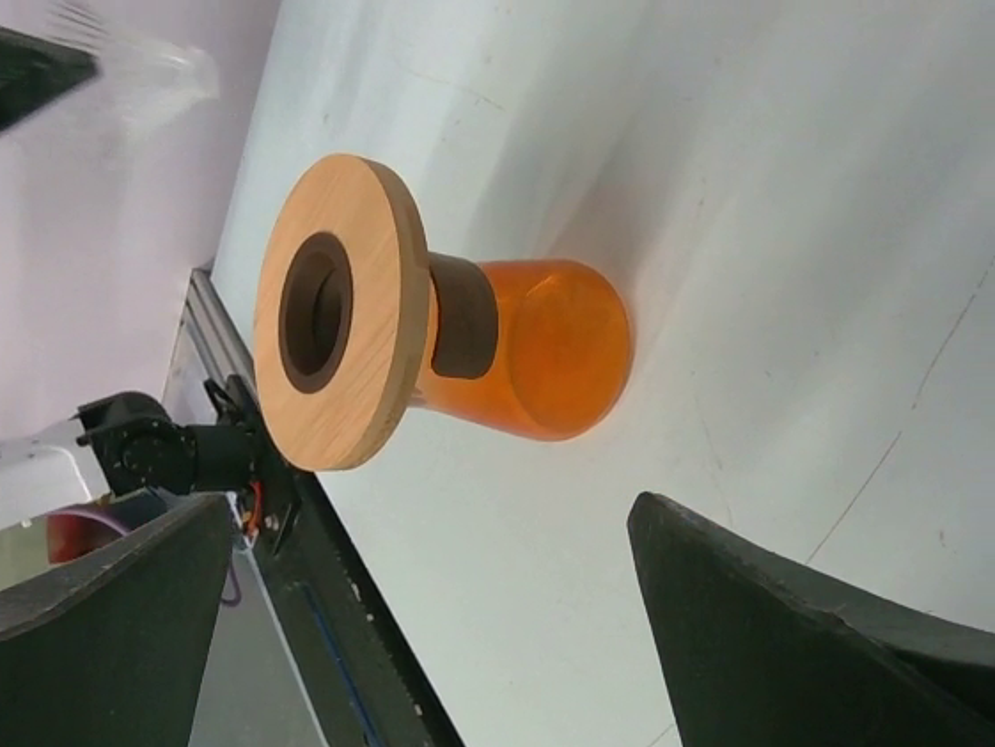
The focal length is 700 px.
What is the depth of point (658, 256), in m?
0.311
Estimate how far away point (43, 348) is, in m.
0.823
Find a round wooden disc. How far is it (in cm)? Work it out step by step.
Pixel: (334, 382)
Edge pixels: (332, 469), (352, 157)
Size in pixels = sqrt((352 - 332)^2 + (469 - 157)^2) = 313 px
Real size: about 11.3 cm
Depth = focal length * real size / size in pixels = 700 * 11.3 / 313 = 25.3 cm
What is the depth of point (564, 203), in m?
0.358
